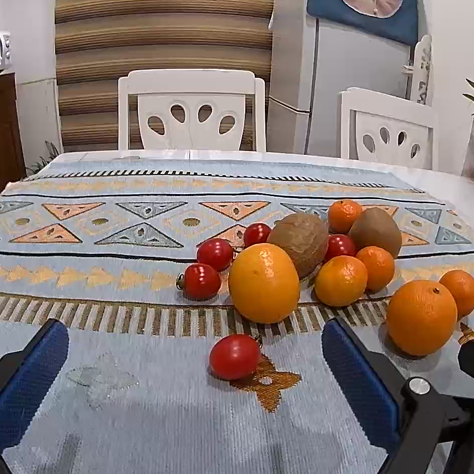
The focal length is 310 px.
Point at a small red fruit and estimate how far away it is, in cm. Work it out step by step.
Location: (199, 281)
Opposite edges: (187, 296), (213, 267)
Apparent span = √((213 - 187)² + (296 - 267)²) = 39 px
True span ≈ 2.9 cm
Distance = focal length · true span / apparent span = 310 · 2.9 / 39 = 23.1 cm
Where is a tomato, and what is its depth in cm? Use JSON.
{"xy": [235, 355], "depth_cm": 16.2}
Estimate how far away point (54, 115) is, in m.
1.699
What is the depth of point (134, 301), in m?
0.227
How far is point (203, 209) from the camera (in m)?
0.353
